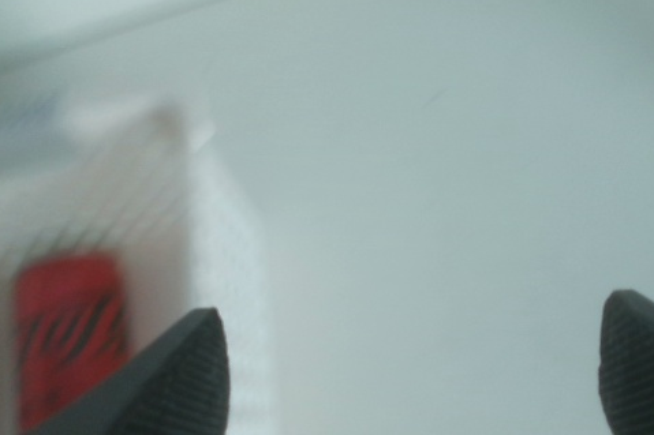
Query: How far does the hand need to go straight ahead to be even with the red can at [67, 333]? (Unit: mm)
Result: The red can at [67, 333]: 190 mm.
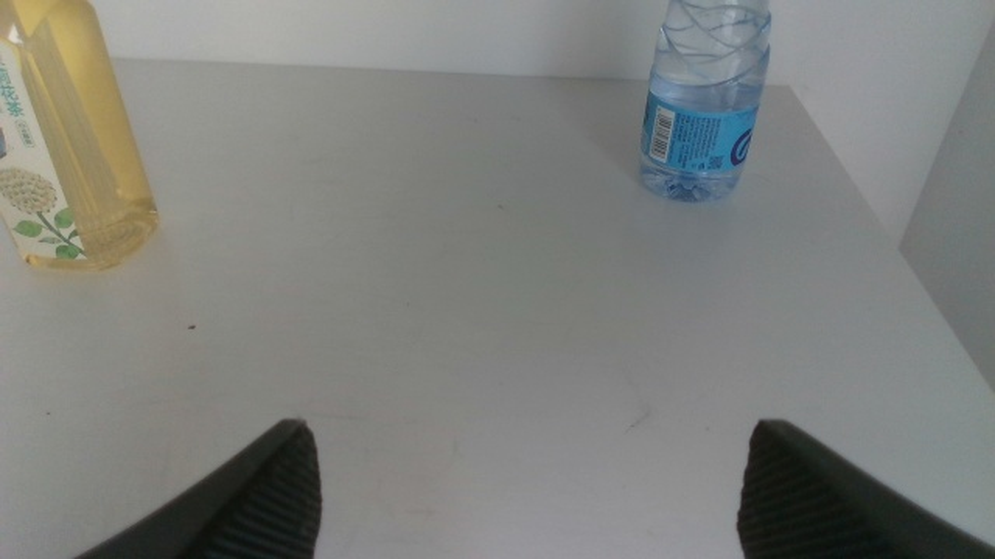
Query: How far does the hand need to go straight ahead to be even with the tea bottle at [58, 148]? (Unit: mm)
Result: The tea bottle at [58, 148]: 237 mm.
